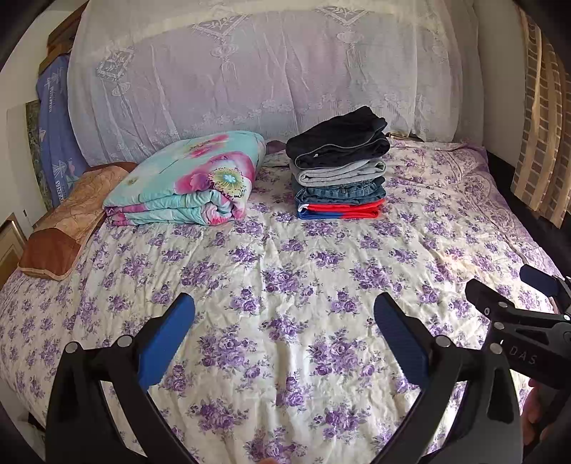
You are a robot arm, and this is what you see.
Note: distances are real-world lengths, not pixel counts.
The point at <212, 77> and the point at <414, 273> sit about 0.840 m from each other.
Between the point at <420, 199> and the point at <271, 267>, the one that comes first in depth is the point at <271, 267>.
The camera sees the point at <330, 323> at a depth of 0.302 m.
